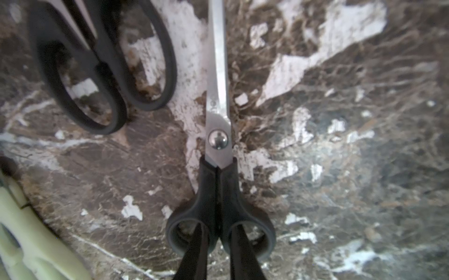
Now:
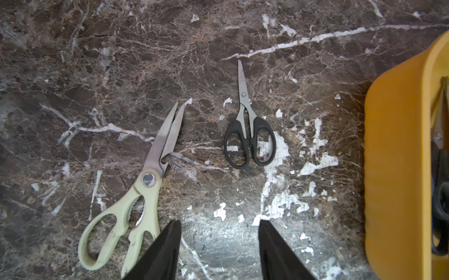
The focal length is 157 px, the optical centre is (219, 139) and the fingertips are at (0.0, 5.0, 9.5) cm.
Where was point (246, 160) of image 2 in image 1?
[126, 107]
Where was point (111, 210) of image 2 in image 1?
out of view
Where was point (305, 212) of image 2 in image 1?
[289, 179]
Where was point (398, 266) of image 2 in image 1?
out of view
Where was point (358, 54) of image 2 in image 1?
out of view
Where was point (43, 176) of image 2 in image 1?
out of view
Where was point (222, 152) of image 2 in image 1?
[66, 106]
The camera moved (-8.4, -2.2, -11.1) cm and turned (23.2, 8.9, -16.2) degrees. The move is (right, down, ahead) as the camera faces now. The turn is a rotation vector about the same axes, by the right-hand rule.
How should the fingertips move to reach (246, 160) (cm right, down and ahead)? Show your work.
Same point in image 1: (126, 107)
Lens distortion: small
Corrected for the turn = (126, 107) rotated by (-23.2, -8.9, 16.2) degrees = (99, 140)
Parallax in x = 99 - 246 = -147 px
Pixels from centre = 99 - 219 = -120 px
Depth = (focal length · move right - pixels from centre · move ahead) / parallax = (157 · (-8.4) - (-120) · (-11.1)) / (-147) = (-1318.8 - 1332) / (-147) = -2650.8 / (-147) = 18.0 cm
Right of the camera = (x - centre x) · depth / focal length = (246 - 219) · 18.0 / 157 = 3.1 cm
Down from the camera = (y - centre y) · depth / focal length = (160 - 139) · 18.0 / 157 = 2.4 cm
Offset = (right, down, depth) - fingertips = (3.1, 2.4, 18.0) - (0.0, 5.0, 9.5) = (3.1, -2.6, 8.5) cm
Would the fingertips close on that exact spot? no
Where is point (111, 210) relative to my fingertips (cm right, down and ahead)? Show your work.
Same point in image 1: out of view, so can't triangulate
Depth ≈ 16.9 cm
Right of the camera ≈ -11.6 cm
Down from the camera ≈ 7.1 cm
Offset = (right, down, depth) - fingertips = (-11.6, 7.1, 16.9) - (0.0, 5.0, 9.5) = (-11.6, 2.1, 7.4) cm
Would the fingertips close on that exact spot? no
